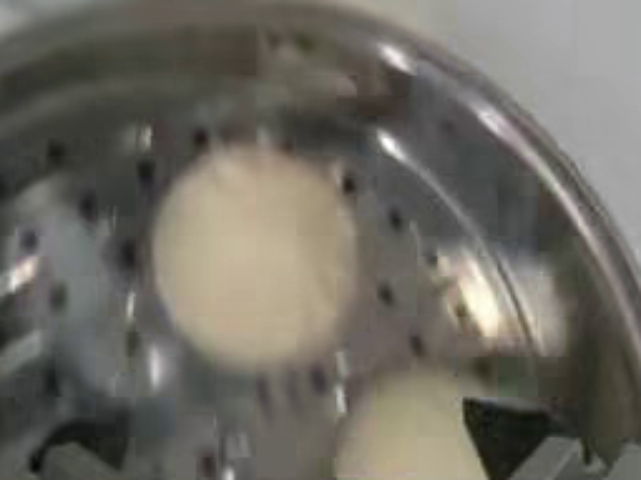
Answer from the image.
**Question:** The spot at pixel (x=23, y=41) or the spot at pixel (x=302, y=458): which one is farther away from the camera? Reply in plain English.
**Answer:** That's the spot at pixel (x=302, y=458).

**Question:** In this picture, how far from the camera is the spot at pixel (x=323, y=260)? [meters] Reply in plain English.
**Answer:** Estimated at 0.296 meters.

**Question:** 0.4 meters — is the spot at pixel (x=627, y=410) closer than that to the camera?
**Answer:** Yep

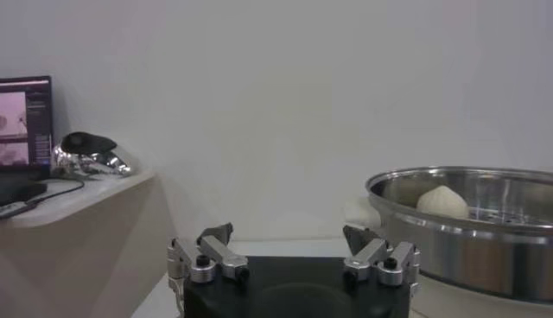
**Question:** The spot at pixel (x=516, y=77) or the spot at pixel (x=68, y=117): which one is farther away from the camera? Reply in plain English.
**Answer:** That's the spot at pixel (x=68, y=117).

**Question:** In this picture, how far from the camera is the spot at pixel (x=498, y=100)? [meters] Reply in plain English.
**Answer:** Estimated at 0.665 meters.

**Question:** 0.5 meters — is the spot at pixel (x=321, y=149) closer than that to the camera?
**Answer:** Nope

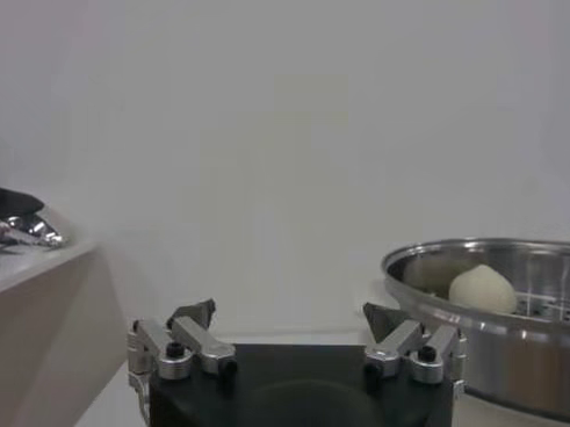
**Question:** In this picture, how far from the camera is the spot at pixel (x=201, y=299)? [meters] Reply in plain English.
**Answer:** Estimated at 0.758 meters.

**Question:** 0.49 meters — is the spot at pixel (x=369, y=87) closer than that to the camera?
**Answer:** Nope

